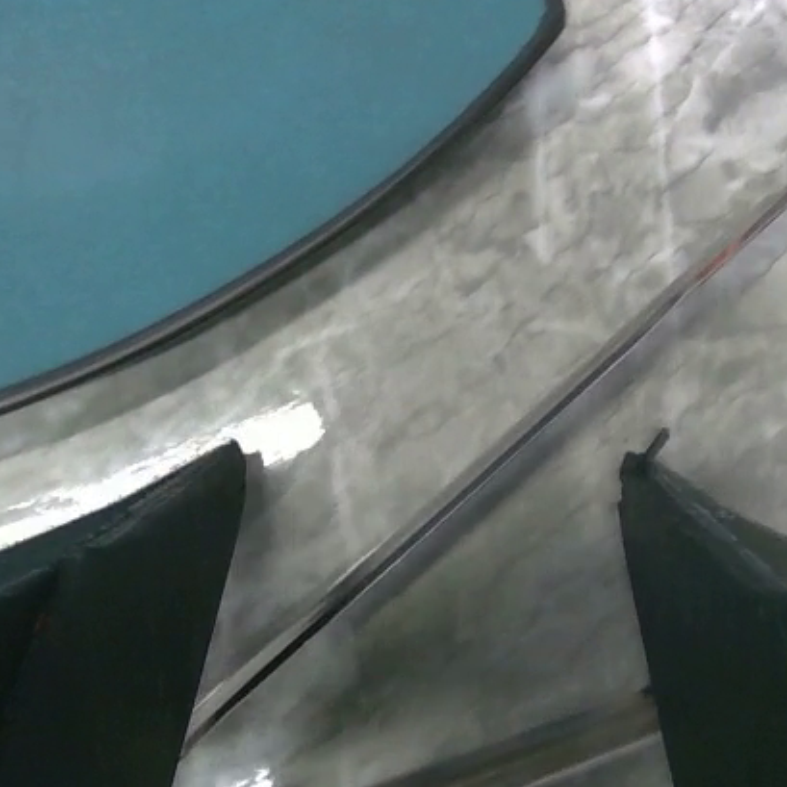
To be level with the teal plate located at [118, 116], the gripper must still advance 57 millimetres.
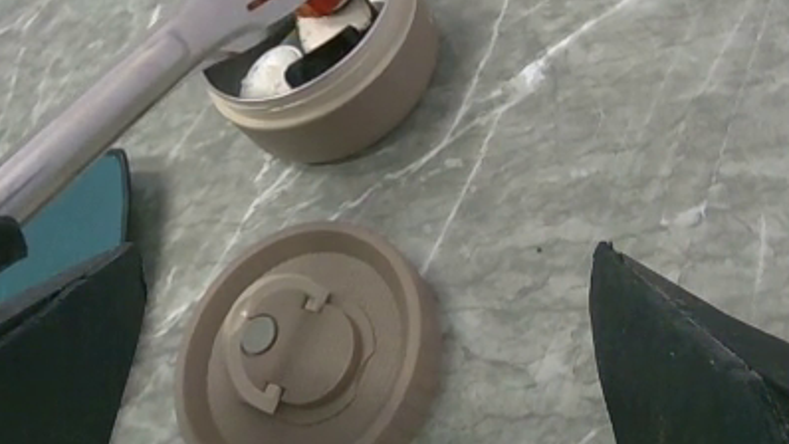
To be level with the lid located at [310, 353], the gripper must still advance 62 millimetres.
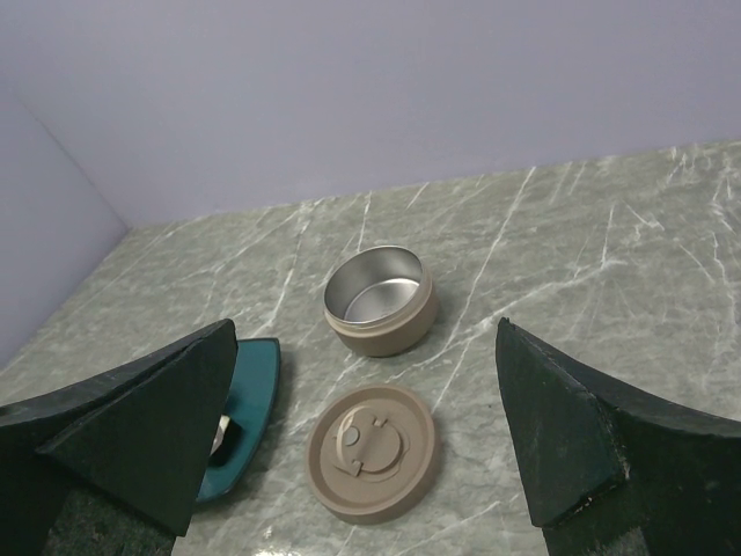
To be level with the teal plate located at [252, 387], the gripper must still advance 130 millimetres.
